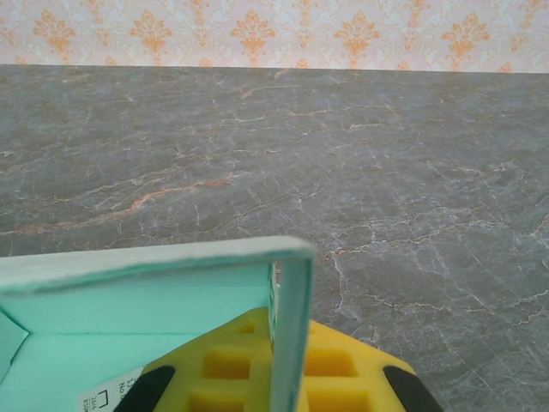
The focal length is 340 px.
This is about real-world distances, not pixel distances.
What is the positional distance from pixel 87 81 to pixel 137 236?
30.7 centimetres

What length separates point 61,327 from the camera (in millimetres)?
170

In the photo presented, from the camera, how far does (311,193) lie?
0.272 metres

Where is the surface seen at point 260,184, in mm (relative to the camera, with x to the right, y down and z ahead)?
(-15, -16, 281)

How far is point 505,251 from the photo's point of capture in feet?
0.744

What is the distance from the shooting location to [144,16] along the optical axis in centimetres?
45.2

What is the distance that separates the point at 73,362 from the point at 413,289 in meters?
0.194

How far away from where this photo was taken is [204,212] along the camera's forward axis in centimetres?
25.7

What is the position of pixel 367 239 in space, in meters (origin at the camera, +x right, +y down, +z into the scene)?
(0.063, 0.026, 0.236)

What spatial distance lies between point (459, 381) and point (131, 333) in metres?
0.168

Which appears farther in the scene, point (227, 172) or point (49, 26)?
point (49, 26)

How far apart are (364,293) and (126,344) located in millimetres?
137

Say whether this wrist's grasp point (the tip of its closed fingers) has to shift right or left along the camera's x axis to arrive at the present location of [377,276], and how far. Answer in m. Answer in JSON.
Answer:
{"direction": "right", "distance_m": 0.063}

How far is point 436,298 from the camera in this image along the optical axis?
20.2cm

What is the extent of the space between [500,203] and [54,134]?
1.377ft

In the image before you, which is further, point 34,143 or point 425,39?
point 425,39

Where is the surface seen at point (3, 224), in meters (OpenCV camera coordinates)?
(-0.207, 0.016, 0.250)

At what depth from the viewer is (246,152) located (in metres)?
0.315

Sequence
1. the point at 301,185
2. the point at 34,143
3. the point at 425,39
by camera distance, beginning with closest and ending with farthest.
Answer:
the point at 301,185
the point at 34,143
the point at 425,39

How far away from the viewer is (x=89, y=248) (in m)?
0.233

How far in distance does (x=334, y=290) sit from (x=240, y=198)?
0.349 feet

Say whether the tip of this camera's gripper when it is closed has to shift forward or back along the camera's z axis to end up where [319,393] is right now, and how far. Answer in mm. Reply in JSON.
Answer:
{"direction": "back", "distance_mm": 35}

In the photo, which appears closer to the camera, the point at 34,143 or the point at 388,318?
the point at 388,318

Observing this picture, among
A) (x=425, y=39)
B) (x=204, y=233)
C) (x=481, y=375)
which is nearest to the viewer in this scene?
(x=481, y=375)

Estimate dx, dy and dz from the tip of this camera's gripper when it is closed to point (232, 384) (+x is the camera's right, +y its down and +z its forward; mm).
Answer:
(-8, -3, -34)

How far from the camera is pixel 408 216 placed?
252 mm

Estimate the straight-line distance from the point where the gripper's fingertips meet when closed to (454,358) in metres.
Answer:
0.133
